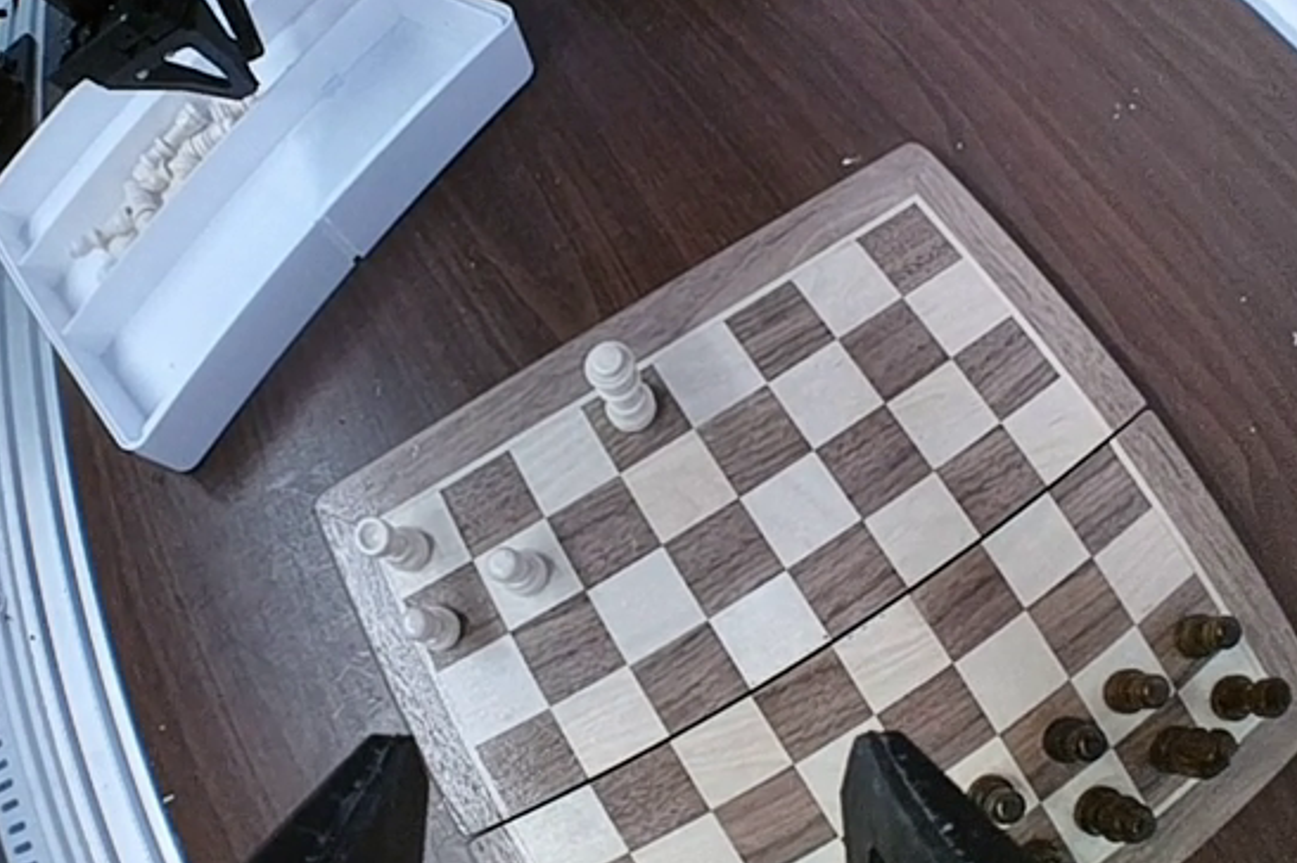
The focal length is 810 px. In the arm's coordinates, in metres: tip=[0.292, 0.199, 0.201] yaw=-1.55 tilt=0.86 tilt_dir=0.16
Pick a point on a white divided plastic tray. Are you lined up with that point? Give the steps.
White divided plastic tray: at (390, 62)
Spot straight below the gripper: (715, 732)
Error right in the picture ~ -0.157 m
Error up in the picture ~ 0.331 m
Picture right, in the arm's axes = (cos(yaw), sin(yaw)) = (cos(-1.55), sin(-1.55)) = (0.021, -1.000)
Picture up, in the arm's axes = (-sin(yaw), cos(yaw)) = (1.000, 0.021)
Move = error right * picture right + error up * picture up = -0.157 * (0.021, -1.000) + 0.331 * (1.000, 0.021) = (0.328, 0.164) m
Target = tip + move = (0.292, 0.199) + (0.328, 0.164) = (0.620, 0.363) m
Length of the move = sqrt(0.328**2 + 0.164**2) = 0.367 m
Lined up (within 0.02 m)? 0.367 >= 0.02, so no
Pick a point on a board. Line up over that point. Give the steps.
Board: at (880, 513)
Spot straight below the gripper: (715, 732)
Error right in the picture ~ 0.059 m
Error up in the picture ~ 0.069 m
Picture right, in the arm's axes = (cos(yaw), sin(yaw)) = (cos(-1.55), sin(-1.55)) = (0.021, -1.000)
Picture up, in the arm's axes = (-sin(yaw), cos(yaw)) = (1.000, 0.021)
Move = error right * picture right + error up * picture up = 0.059 * (0.021, -1.000) + 0.069 * (1.000, 0.021) = (0.070, -0.058) m
Target = tip + move = (0.292, 0.199) + (0.070, -0.058) = (0.362, 0.141) m
Length of the move = sqrt(0.070**2 + (-0.058)**2) = 0.091 m
Lined up before moving (within 0.02 m)? 0.091 >= 0.02, so no
